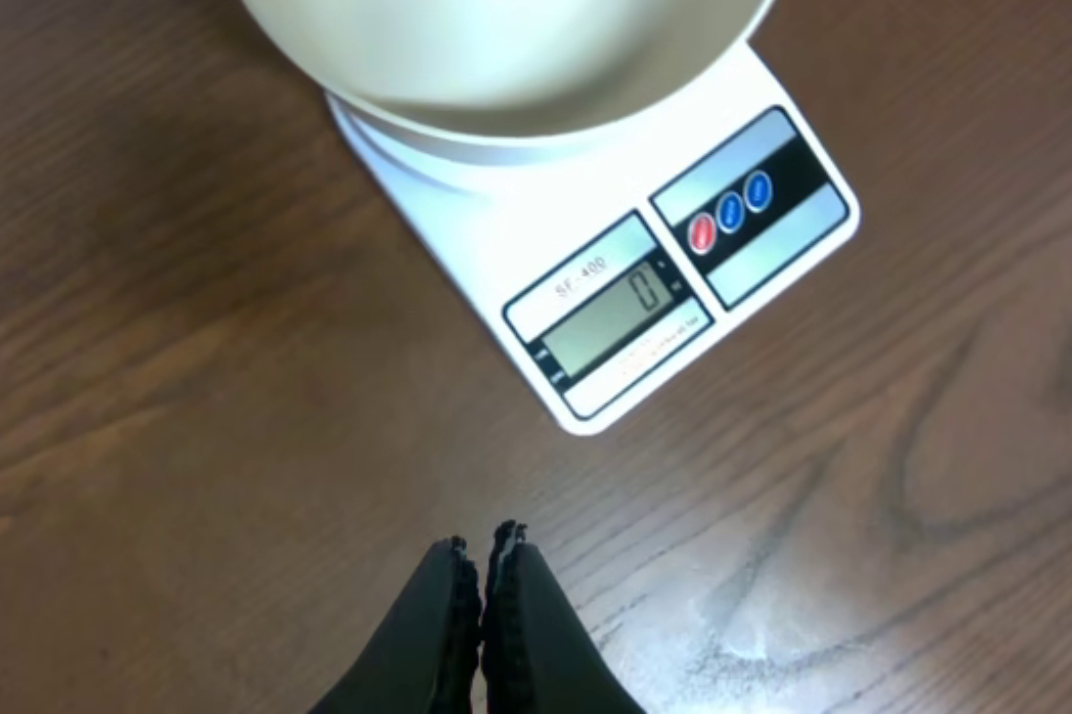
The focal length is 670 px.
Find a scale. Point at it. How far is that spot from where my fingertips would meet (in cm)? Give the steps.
Where the fingertips would meet: at (481, 581), depth ≈ 9.5 cm
Scale: at (616, 246), depth ≈ 25.8 cm
Ahead = object depth − fingertip depth = 25.8 − 9.5 = 16.3 cm
Right of the fingertips ≈ 5.1 cm
Down from the fingertips ≈ -7.3 cm
Straight-line distance = √(ahead² + right² + down²) = √(16.3² + 5.1² + (-7.3)²) = 18.6 cm
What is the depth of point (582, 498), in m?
0.268
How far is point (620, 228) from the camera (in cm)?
25.8
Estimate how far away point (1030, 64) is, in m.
0.292
